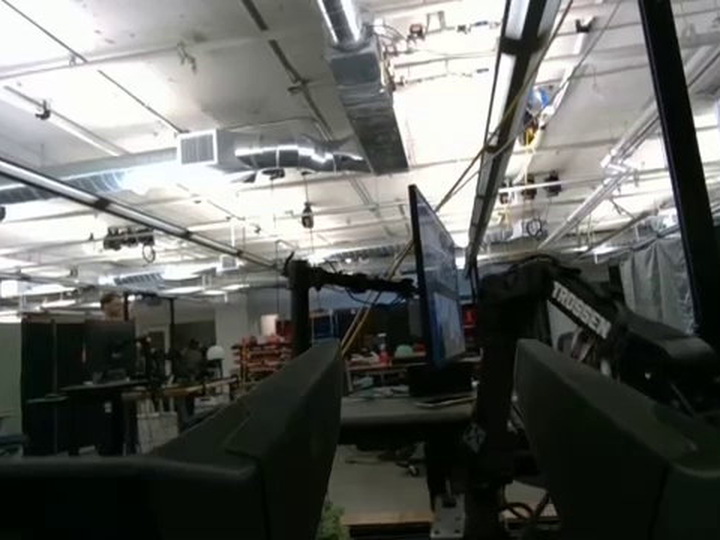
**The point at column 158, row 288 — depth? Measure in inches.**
213.3 inches.

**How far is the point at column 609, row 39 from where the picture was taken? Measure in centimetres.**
297.2 centimetres.

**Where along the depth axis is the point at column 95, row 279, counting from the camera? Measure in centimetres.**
538.1 centimetres.

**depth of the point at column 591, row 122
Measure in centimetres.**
392.1 centimetres.

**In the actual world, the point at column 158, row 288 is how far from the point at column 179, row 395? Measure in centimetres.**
148.2 centimetres.

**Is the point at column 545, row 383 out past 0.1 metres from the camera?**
No.

